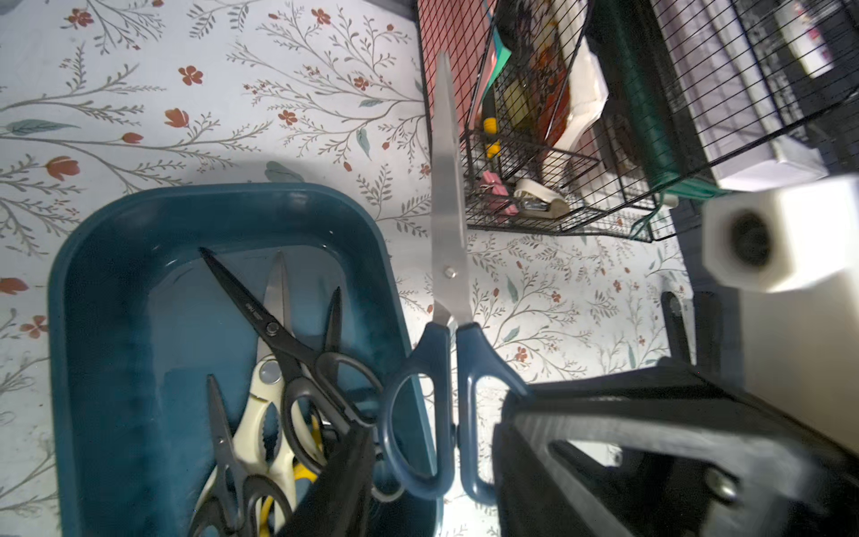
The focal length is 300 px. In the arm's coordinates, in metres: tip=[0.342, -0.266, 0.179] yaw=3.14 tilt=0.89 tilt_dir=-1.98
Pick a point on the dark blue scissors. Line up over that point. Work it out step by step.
Dark blue scissors: pixel (478, 360)
Spot straight below the gripper: (343, 404)
Gap right in the image ≈ 0.023 m
Gap up in the image ≈ 0.023 m
Image right, in the arm's axes = (cos(yaw), sin(yaw)) = (cos(3.14), sin(3.14)) = (-1.000, 0.002)
Image up, in the arm's axes = (-sin(yaw), cos(yaw)) = (-0.002, -1.000)
Move = gap right × image right + gap up × image up = 0.023 × (-1.000, 0.002) + 0.023 × (-0.002, -1.000) = (-0.023, -0.023) m
New position = tip + move = (0.342, -0.266) + (-0.023, -0.023) = (0.319, -0.289) m
Distance to move = √((-0.023)² + (-0.023)²) = 0.033 m
Lined up before moving (within 0.02 m)? 0.033 ≥ 0.02, so no
